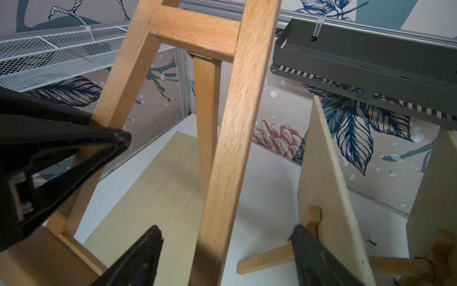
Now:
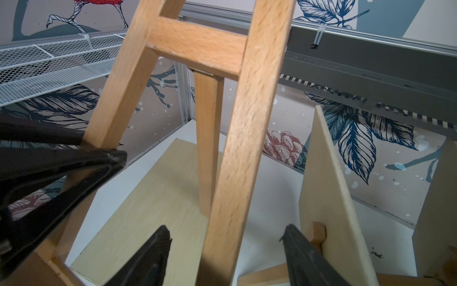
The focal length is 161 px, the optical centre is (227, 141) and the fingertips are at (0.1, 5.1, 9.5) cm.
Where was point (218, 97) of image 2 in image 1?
[216, 82]
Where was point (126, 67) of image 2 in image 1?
[131, 51]
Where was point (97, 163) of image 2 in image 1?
[105, 140]
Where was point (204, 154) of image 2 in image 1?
[204, 144]
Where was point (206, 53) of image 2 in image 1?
[204, 37]
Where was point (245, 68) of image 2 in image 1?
[239, 49]
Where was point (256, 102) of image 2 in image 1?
[249, 78]
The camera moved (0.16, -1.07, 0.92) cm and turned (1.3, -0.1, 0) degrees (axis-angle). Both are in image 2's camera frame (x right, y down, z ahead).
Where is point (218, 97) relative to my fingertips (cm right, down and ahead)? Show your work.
In image 1: (216, 82)
Lens distortion: small, but non-square pixels can throw off triangulation
Depth by eye ~ 12.1 cm
Right of the camera ~ -0.7 cm
Down from the camera ~ -3.1 cm
Offset = (right, down, depth) - fingertips = (-0.7, -3.1, 12.1) - (0.1, 5.1, 9.5) = (-0.8, -8.2, 2.6) cm
Between the fingers? no
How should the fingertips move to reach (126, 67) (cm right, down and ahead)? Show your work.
In image 1: (131, 51)
Lens distortion: small, but non-square pixels can throw off triangulation
Depth by eye ~ 10.4 cm
Right of the camera ~ -6.5 cm
Down from the camera ~ -4.5 cm
Offset = (right, down, depth) - fingertips = (-6.5, -4.5, 10.4) - (0.1, 5.1, 9.5) = (-6.6, -9.6, 0.9) cm
Between the fingers? no
